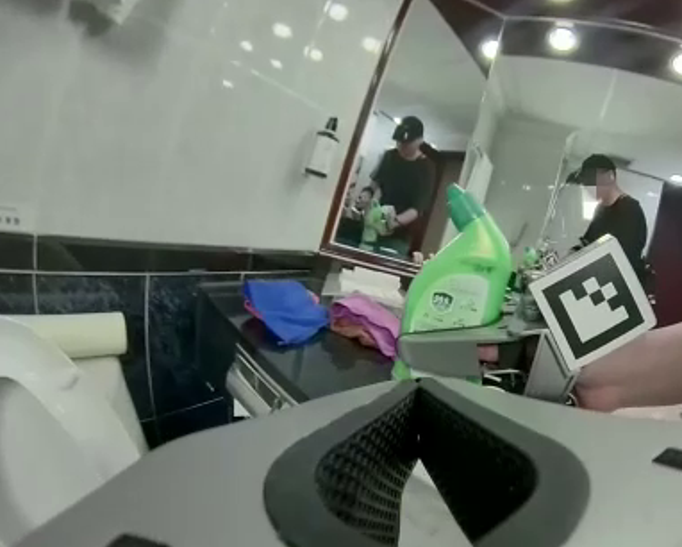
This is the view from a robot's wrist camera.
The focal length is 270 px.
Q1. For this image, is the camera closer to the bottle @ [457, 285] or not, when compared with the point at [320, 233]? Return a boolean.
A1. True

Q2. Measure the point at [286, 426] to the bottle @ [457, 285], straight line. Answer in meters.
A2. 0.166

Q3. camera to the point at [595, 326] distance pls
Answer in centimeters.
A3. 11.0

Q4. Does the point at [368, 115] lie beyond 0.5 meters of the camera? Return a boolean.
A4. True

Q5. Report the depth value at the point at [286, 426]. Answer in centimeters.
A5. 8.6

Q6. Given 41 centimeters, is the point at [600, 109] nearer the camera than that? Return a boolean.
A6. False

